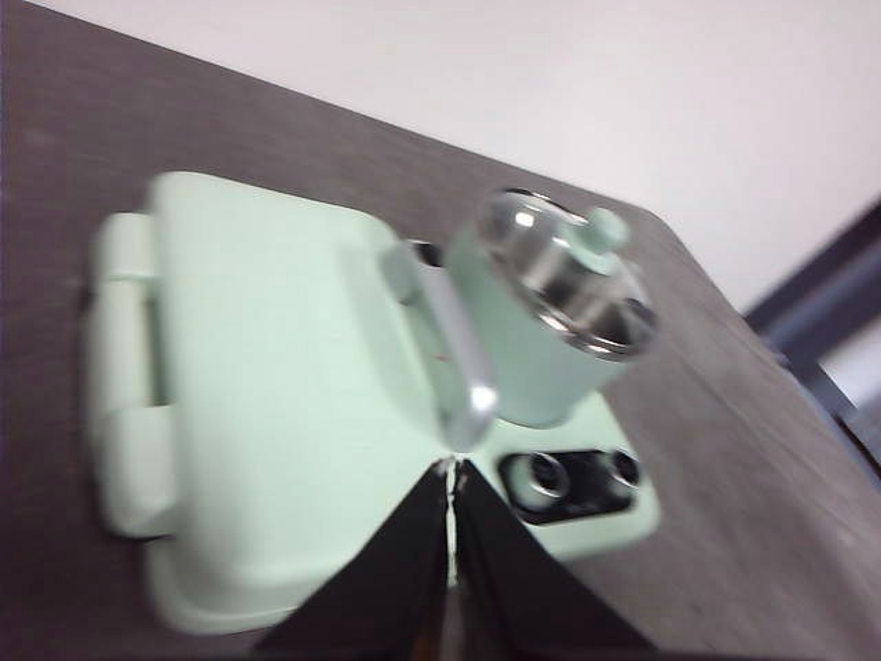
Input: In this image, how far are the gripper's fingertips from the lid at (555, 258), in meters? Just the number.
Output: 0.329
